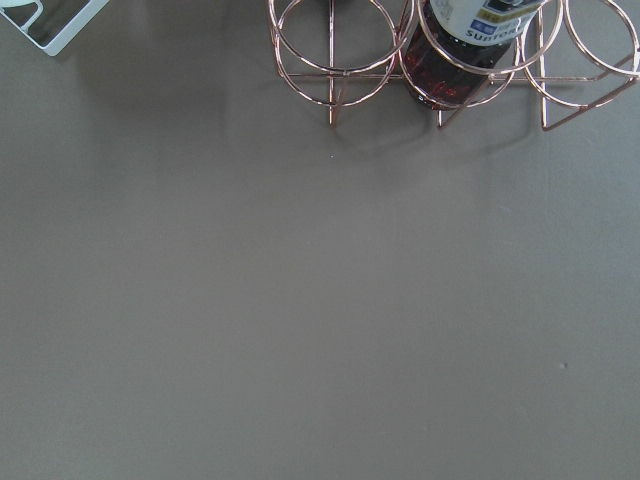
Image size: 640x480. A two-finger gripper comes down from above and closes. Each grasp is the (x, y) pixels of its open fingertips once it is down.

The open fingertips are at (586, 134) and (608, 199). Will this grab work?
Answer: No

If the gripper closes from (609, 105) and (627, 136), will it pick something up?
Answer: No

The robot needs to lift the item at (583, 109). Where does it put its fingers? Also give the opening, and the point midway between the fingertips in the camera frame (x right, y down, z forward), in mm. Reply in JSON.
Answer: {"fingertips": [[580, 91], [597, 123]], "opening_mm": 28, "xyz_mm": [202, -102, 348]}

